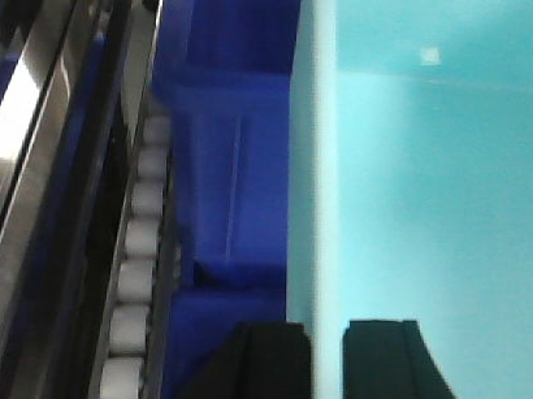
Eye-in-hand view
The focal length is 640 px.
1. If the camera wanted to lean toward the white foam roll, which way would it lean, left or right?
Left
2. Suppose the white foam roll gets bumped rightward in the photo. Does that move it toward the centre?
Yes
